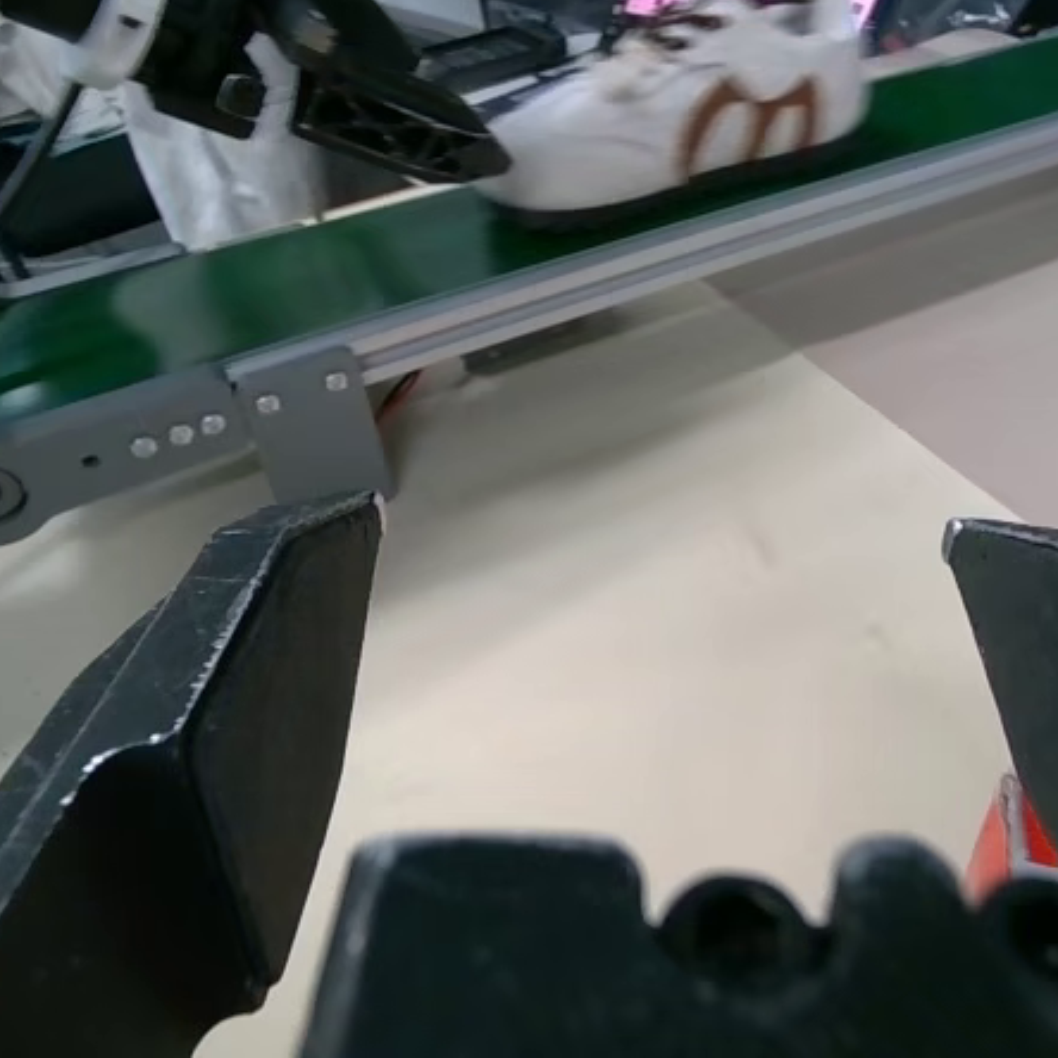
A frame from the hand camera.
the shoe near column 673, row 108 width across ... 58mm.
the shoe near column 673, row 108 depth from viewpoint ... 334mm.
